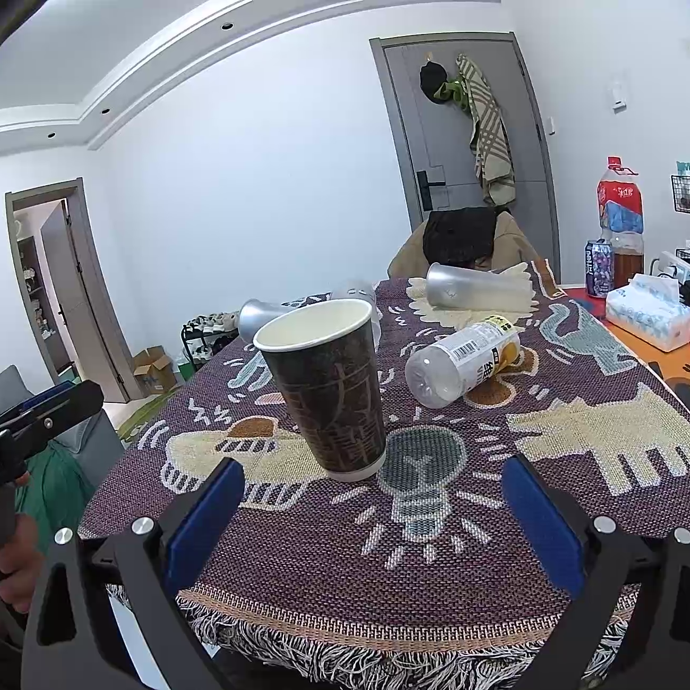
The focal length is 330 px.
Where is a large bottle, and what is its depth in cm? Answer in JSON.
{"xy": [450, 367], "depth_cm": 30.9}
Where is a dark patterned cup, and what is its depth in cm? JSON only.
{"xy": [317, 351], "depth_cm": 19.8}
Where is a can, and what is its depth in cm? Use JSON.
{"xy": [597, 250], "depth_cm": 48.9}
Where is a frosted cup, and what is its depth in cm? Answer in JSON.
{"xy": [450, 288], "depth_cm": 56.6}
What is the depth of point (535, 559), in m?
0.163
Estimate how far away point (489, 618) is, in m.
0.136
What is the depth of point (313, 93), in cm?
142.7
